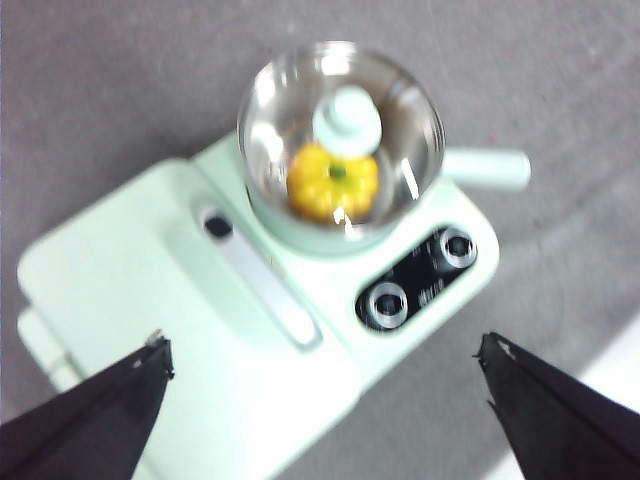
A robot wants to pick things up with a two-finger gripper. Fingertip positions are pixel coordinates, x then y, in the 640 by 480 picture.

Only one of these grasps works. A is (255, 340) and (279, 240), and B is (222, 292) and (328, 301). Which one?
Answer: B

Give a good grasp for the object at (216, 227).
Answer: [[238, 300], [285, 262]]

